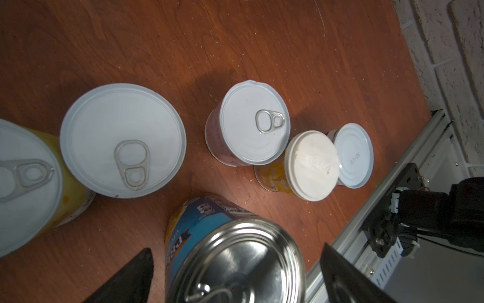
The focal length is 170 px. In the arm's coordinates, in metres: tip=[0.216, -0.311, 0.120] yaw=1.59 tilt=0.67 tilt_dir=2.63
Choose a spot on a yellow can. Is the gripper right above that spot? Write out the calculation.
Yellow can: at (44, 198)
Spot straight below the gripper: (236, 256)
Offset right in the picture ≈ -0.105 m
Offset up in the picture ≈ 0.030 m
Picture right, in the arm's axes = (cos(yaw), sin(yaw)) = (cos(1.59), sin(1.59)) = (-0.019, 1.000)
Picture up, in the arm's axes = (-sin(yaw), cos(yaw)) = (-1.000, -0.019)
Move = offset right × picture right + offset up × picture up = -0.105 × (-0.019, 1.000) + 0.030 × (-1.000, -0.019) = (-0.028, -0.106) m
Goal = tip + move = (0.216, -0.311) + (-0.028, -0.106) = (0.188, -0.417) m
Length of the move = √((-0.028)² + (-0.106)²) = 0.110 m
Lined up (within 0.02 m)? 0.110 ≥ 0.02, so no
